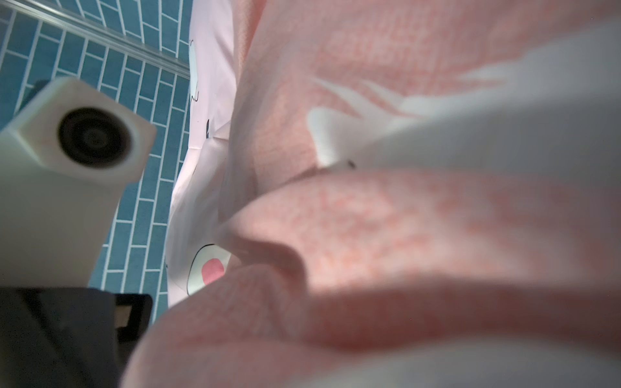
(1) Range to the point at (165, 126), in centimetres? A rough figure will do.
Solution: About 68 cm from the camera.
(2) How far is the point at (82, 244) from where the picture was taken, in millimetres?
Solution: 88 mm or so.
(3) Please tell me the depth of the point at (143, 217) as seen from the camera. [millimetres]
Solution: The point at (143, 217) sits about 626 mm away.
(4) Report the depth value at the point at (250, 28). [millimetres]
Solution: It's 167 mm away.
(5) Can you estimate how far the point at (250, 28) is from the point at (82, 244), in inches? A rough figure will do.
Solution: About 7 in apart.
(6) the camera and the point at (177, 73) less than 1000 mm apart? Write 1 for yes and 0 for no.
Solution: 1
